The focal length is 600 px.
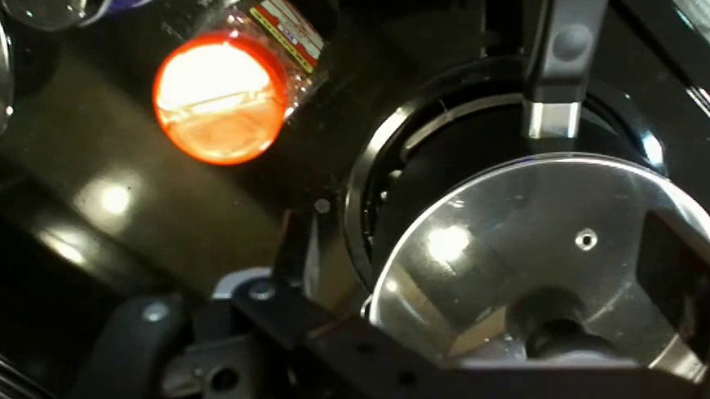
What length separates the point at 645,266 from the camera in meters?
0.158

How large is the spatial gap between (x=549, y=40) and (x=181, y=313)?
24.8 centimetres

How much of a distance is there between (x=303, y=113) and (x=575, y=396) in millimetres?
339

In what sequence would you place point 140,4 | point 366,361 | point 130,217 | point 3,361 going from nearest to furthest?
point 366,361, point 140,4, point 130,217, point 3,361

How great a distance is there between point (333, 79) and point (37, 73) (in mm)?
198

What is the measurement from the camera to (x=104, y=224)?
17.78 inches

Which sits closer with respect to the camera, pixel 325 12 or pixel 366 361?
pixel 366 361

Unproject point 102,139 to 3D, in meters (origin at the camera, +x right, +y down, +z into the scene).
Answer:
(-0.177, -0.043, 0.423)

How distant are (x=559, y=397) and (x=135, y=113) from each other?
381 mm

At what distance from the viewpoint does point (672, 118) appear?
0.399 meters

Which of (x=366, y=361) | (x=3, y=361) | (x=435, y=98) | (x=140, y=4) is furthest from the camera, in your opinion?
(x=3, y=361)

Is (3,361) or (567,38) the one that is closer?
(567,38)

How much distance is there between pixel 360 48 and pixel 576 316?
211 millimetres

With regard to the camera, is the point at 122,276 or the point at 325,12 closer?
the point at 325,12

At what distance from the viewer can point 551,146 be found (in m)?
0.319

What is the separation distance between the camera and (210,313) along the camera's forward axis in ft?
0.388

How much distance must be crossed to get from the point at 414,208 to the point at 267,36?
0.422 ft

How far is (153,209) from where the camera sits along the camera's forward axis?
1.460ft

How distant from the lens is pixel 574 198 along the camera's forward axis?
331 mm

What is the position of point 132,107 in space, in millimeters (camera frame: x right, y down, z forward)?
(-152, -63, 412)

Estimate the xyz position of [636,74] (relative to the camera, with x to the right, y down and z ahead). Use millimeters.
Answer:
(186, -83, 388)

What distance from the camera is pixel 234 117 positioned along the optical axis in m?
0.257

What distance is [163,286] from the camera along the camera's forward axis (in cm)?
47.2
